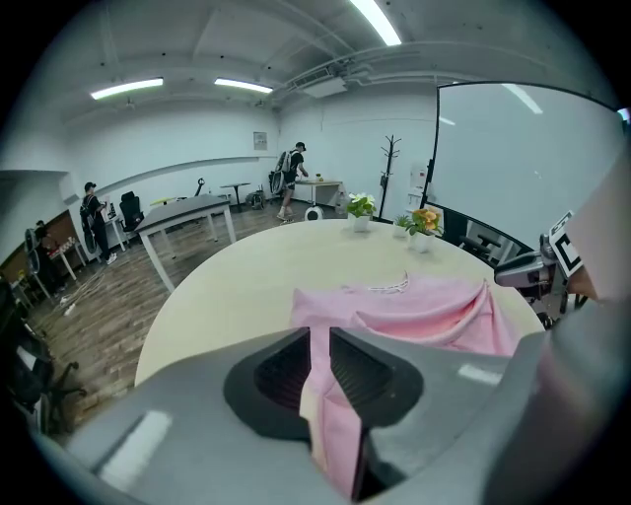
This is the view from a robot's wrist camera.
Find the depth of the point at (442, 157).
Approximately 72.1 cm.
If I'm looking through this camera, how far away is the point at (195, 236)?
Approximately 232.4 cm.
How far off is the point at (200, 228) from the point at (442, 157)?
Approximately 386.6 cm.
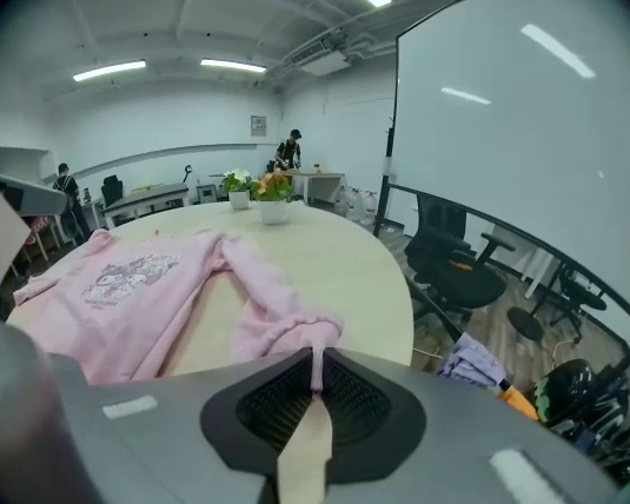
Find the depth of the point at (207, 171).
Approximately 389.4 cm.
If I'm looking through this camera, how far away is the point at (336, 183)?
Approximately 361.0 cm.
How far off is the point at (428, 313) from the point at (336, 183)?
Approximately 315.1 cm.
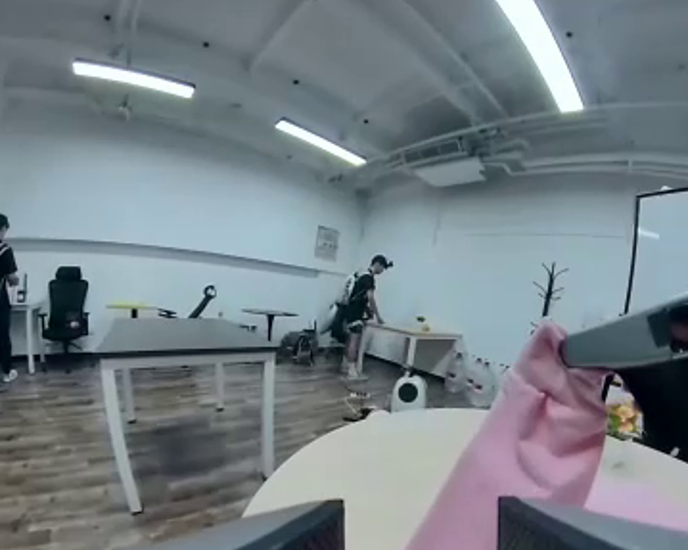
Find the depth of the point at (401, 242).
Approximately 479.7 cm.
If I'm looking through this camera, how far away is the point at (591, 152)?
Approximately 242.2 cm.
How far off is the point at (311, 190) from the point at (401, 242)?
Approximately 173.8 cm.
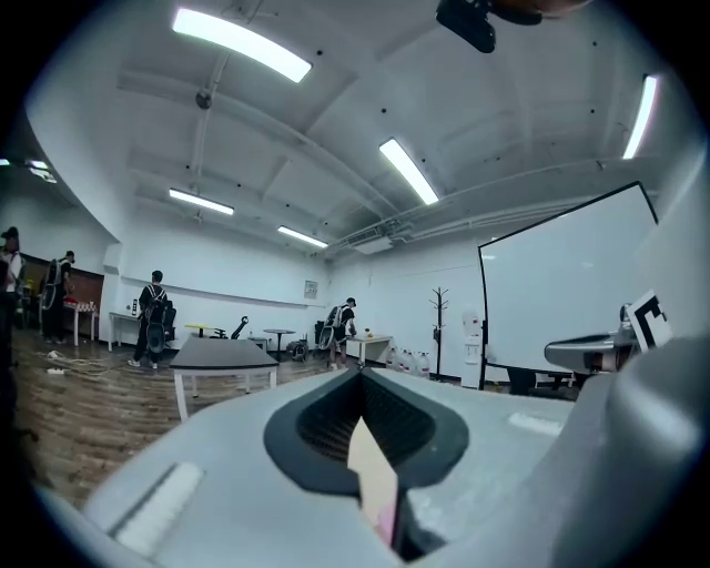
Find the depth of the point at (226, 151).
Approximately 176.8 cm.
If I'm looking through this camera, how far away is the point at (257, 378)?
Approximately 239.5 cm.
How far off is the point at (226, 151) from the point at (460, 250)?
Approximately 439.7 cm.
